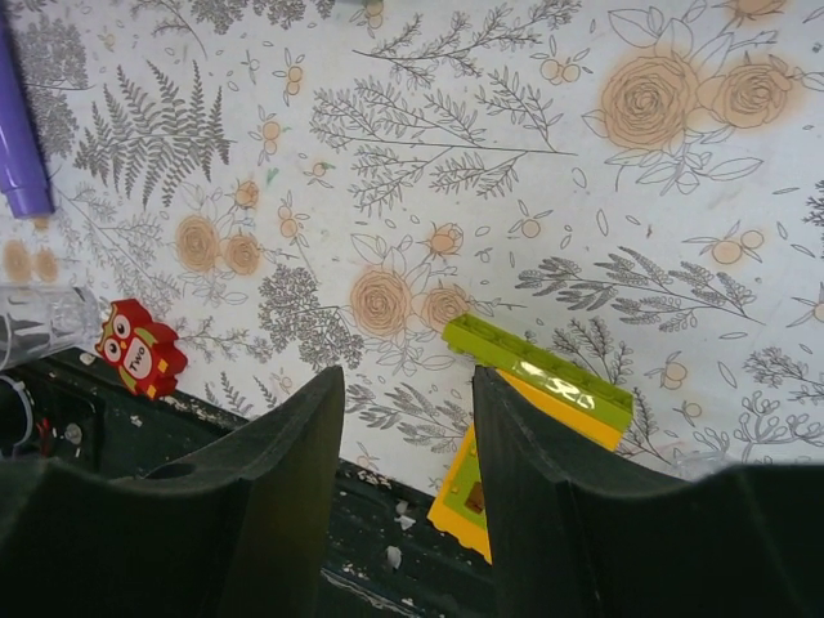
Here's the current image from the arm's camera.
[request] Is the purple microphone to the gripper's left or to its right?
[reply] Left!
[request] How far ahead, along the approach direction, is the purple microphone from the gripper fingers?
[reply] I'd say 24.2 cm.
